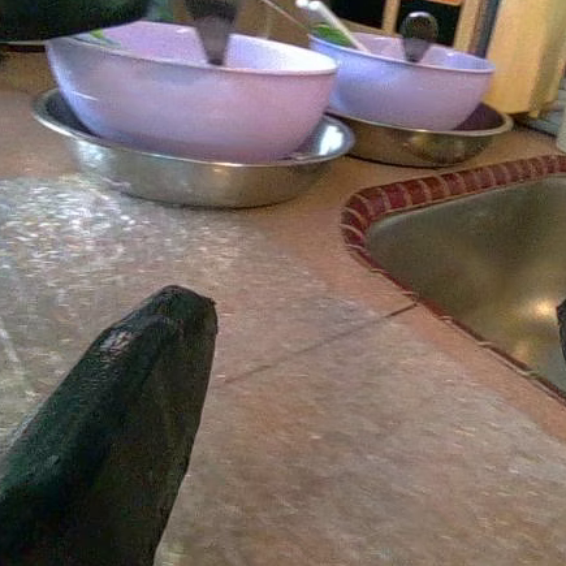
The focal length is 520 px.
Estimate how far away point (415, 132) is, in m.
0.322
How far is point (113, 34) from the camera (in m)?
0.289
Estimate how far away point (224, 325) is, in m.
0.176
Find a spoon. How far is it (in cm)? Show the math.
Position in the image: (418, 30)
Edge pixels: (402, 37), (436, 37)
Span in pixels = 436 − 402 = 34 px
Physical span ≈ 2.6 cm
Distance from the camera = focal length × physical span / span in pixels = 520 × 2.6 / 34 = 39.8 cm
